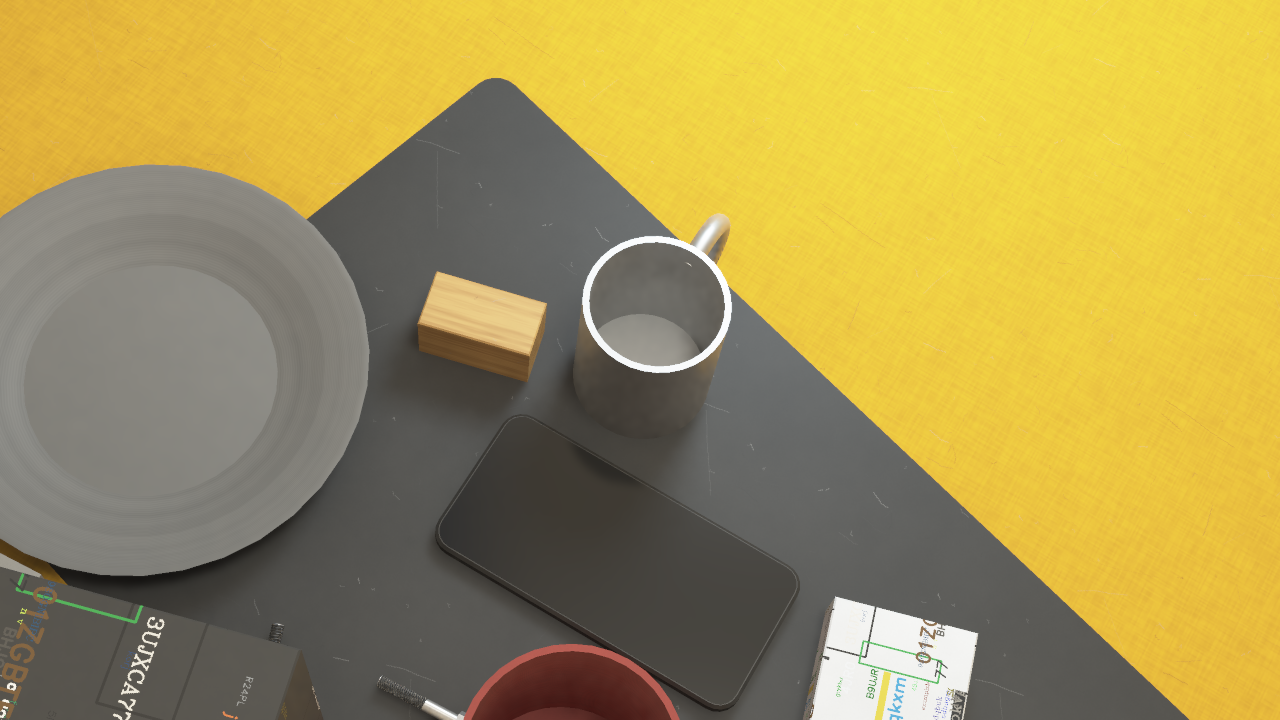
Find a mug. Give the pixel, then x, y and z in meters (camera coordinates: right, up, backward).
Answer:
(652, 326), at (0.006, 0.016, -0.945)

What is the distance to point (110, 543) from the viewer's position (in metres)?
0.868

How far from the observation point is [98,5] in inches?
39.11

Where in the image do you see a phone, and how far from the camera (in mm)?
(618, 561), 893 mm

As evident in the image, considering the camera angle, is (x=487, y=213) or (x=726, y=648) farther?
(x=487, y=213)

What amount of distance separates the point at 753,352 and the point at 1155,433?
0.202 meters

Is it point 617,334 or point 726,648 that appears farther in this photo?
point 617,334

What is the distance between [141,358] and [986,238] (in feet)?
1.387

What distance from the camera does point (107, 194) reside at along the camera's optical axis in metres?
0.930

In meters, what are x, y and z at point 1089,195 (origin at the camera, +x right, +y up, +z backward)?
(0.232, 0.085, -0.999)

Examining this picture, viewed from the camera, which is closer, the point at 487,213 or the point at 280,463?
the point at 280,463

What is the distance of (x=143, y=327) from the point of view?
923 millimetres

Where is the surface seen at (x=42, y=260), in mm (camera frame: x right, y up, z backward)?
(-285, 47, -923)

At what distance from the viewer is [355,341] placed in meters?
0.909

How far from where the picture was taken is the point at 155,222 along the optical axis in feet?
3.069

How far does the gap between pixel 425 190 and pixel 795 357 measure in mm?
203

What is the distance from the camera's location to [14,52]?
979 mm

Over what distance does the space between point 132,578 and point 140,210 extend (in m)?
0.180

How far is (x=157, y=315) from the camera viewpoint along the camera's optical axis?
926mm
